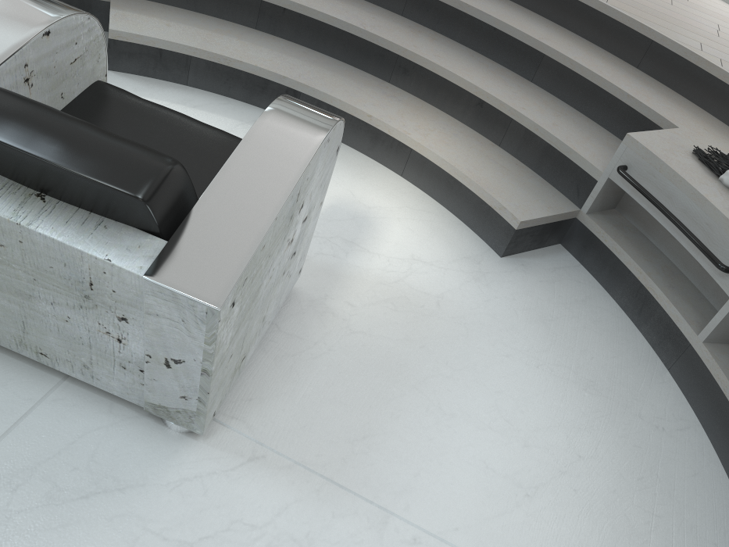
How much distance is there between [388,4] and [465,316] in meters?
1.68

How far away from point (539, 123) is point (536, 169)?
0.18m

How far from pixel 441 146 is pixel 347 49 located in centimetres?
67

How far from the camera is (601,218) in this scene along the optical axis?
8.69 feet

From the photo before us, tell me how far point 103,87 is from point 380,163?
126 centimetres

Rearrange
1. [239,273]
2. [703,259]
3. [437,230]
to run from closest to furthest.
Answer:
[239,273], [703,259], [437,230]

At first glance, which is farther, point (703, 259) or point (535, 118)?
point (535, 118)

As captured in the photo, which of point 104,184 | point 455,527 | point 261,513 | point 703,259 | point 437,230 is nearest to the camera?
point 104,184

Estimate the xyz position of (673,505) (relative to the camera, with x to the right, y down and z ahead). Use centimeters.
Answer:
(85, 63, 191)

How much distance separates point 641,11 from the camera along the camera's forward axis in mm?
3148

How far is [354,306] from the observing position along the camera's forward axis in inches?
83.7

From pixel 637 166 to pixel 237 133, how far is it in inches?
58.5

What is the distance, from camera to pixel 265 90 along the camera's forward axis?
2815 mm

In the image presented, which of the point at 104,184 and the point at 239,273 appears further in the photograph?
the point at 239,273

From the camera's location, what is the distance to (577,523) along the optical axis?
177 centimetres

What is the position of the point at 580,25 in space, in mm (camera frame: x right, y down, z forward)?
(994, -1140, 3150)

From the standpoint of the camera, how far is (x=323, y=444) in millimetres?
1718

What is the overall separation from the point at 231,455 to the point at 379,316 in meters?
0.68

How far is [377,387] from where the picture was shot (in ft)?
6.27

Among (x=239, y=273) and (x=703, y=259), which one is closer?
(x=239, y=273)

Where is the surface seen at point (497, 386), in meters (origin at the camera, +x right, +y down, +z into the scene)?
(0.39, 0.33, 2.05)

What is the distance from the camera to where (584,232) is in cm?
266

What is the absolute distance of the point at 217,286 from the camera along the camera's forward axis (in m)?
1.24
